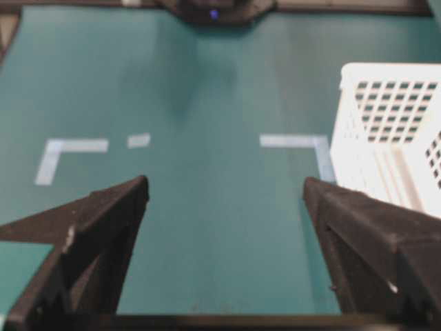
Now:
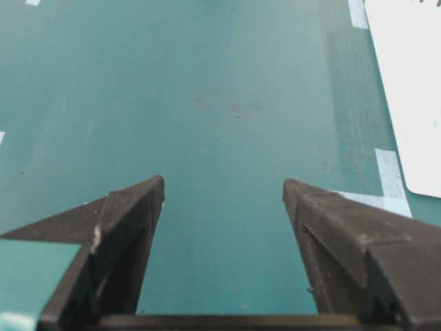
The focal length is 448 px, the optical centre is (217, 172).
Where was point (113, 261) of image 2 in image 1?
on the gripper
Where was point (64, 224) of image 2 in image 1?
on the gripper
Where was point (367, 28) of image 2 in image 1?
[334, 179]
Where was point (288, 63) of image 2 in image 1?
[267, 243]
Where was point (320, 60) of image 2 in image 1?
[295, 231]
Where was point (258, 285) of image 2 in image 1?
out of view
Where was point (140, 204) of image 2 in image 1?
on the gripper
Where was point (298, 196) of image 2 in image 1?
on the gripper
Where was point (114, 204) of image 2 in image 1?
on the gripper
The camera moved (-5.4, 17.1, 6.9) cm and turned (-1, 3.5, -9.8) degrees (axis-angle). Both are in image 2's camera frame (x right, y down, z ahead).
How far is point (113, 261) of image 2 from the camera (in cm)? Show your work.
Match in image 1: it moves with the camera, so can't triangulate
Depth by eye ≈ 10.1 cm
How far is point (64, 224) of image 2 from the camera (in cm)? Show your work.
Match in image 1: it moves with the camera, so can't triangulate
Depth by eye ≈ 10.0 cm
